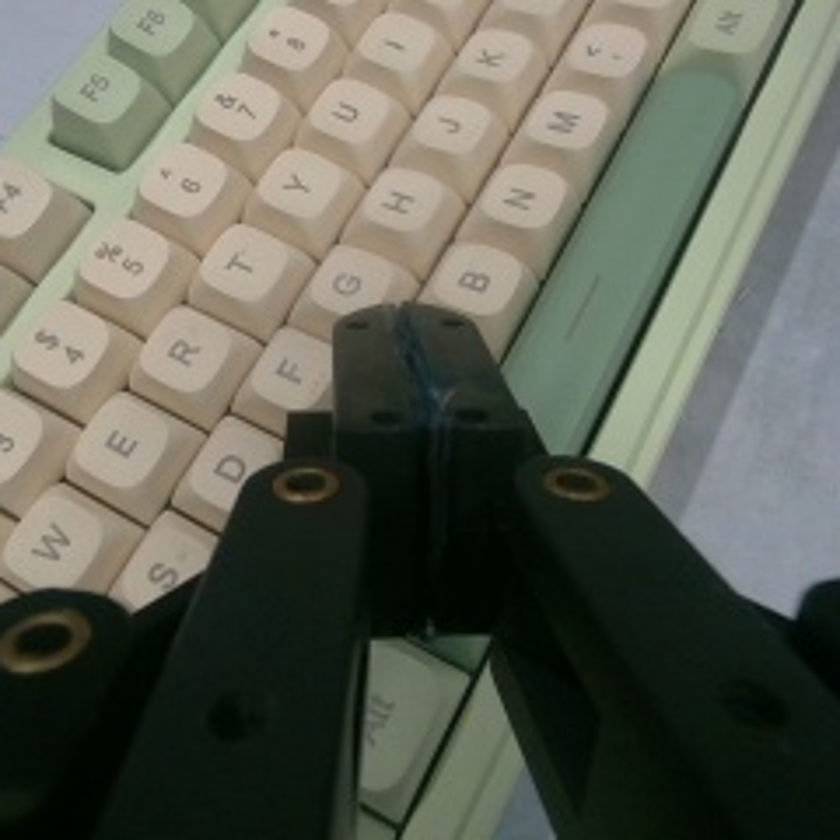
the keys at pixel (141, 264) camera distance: 0.13 m
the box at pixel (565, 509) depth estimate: not in the image
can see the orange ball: no
